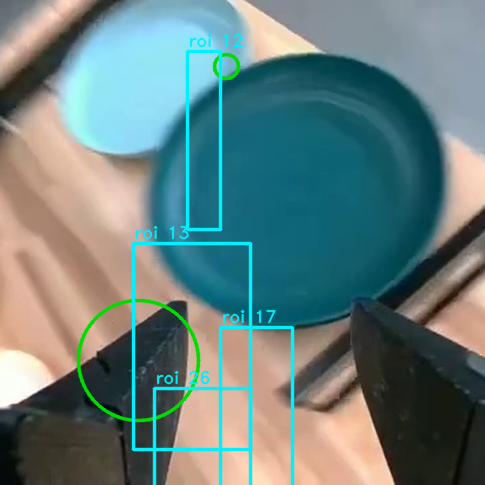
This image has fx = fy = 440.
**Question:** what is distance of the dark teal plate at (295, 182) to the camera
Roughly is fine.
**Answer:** Its depth is about 317mm.

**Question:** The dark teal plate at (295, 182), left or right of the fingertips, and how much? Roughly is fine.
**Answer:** Around 38mm right.

